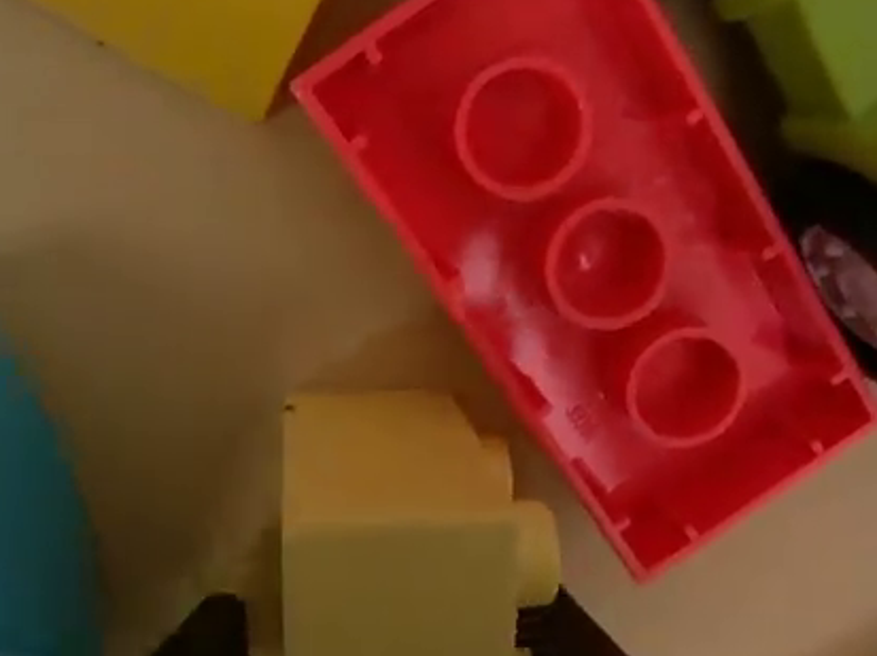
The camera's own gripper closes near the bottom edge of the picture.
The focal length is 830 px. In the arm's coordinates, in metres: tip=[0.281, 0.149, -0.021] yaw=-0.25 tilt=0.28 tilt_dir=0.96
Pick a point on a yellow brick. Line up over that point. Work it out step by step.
Yellow brick: pixel (402, 614)
Spot straight below the gripper: (385, 633)
Gap right in the image ≈ -0.001 m
Gap up in the image ≈ 0.015 m
Image right, in the arm's axes = (cos(yaw), sin(yaw)) = (cos(-0.25), sin(-0.25)) = (0.969, -0.247)
Image up, in the arm's axes = (-sin(yaw), cos(yaw)) = (0.247, 0.969)
Move = gap right · image right + gap up · image up = -0.001 · (0.969, -0.247) + 0.015 · (0.247, 0.969) = (0.003, 0.015) m
Goal = tip + move = (0.281, 0.149) + (0.003, 0.015) = (0.284, 0.164) m
Distance to move = √(0.003² + 0.015²) = 0.015 m
Lined up to begin with (within 0.02 m)? 0.015 < 0.02, so yes
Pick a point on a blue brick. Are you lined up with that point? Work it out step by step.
Blue brick: pixel (13, 536)
Spot straight below the gripper: (385, 633)
Gap right in the image ≈ -0.037 m
Gap up in the image ≈ 0.017 m
Image right, in the arm's axes = (cos(yaw), sin(yaw)) = (cos(-0.25), sin(-0.25)) = (0.969, -0.247)
Image up, in the arm's axes = (-sin(yaw), cos(yaw)) = (0.247, 0.969)
Move = gap right · image right + gap up · image up = -0.037 · (0.969, -0.247) + 0.017 · (0.247, 0.969) = (-0.032, 0.026) m
Goal = tip + move = (0.281, 0.149) + (-0.032, 0.026) = (0.249, 0.175) m
Distance to move = √((-0.032)² + 0.026²) = 0.041 m
Lined up (within 0.02 m)? 0.041 ≥ 0.02, so no
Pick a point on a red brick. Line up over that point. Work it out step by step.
Red brick: pixel (703, 391)
Spot straight below the gripper: (385, 633)
Gap right in the image ≈ 0.034 m
Gap up in the image ≈ 0.028 m
Image right, in the arm's axes = (cos(yaw), sin(yaw)) = (cos(-0.25), sin(-0.25)) = (0.969, -0.247)
Image up, in the arm's axes = (-sin(yaw), cos(yaw)) = (0.247, 0.969)
Move = gap right · image right + gap up · image up = 0.034 · (0.969, -0.247) + 0.028 · (0.247, 0.969) = (0.040, 0.019) m
Goal = tip + move = (0.281, 0.149) + (0.040, 0.019) = (0.321, 0.168) m
Distance to move = √(0.040² + 0.019²) = 0.044 m
Lined up to begin with (within 0.02 m)? 0.044 ≥ 0.02, so no
